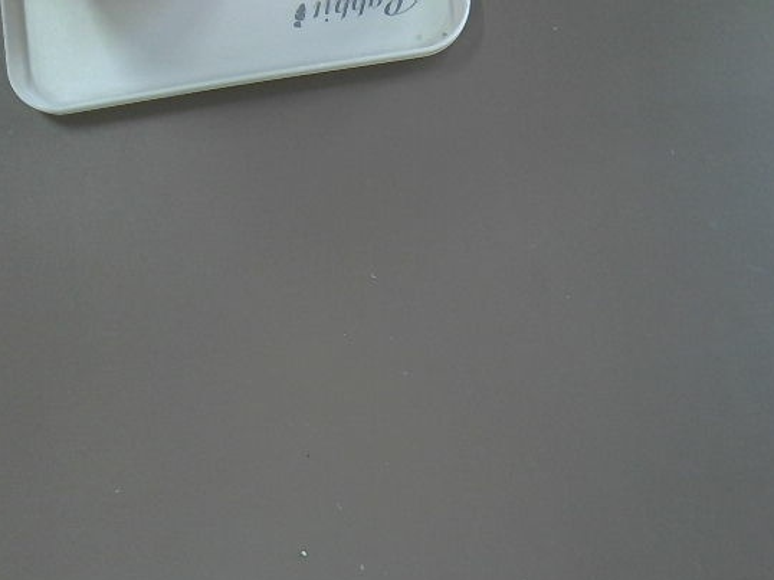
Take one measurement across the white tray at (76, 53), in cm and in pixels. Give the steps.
Real size ≈ 27.1 cm
Edge pixels: (6, 56), (416, 56)
Apparent size = 416 - 6 = 410 px
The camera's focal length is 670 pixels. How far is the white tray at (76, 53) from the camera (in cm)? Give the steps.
Distance = focal length × real size / apparent size = 670 × 27.1 / 410 = 44.3 cm
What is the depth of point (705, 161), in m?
0.431
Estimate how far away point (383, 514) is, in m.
0.418
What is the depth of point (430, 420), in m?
0.422
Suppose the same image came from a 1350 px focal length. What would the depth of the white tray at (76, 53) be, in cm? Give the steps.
Distance = focal length × real size / apparent size = 1350 × 27.1 / 410 = 89.2 cm
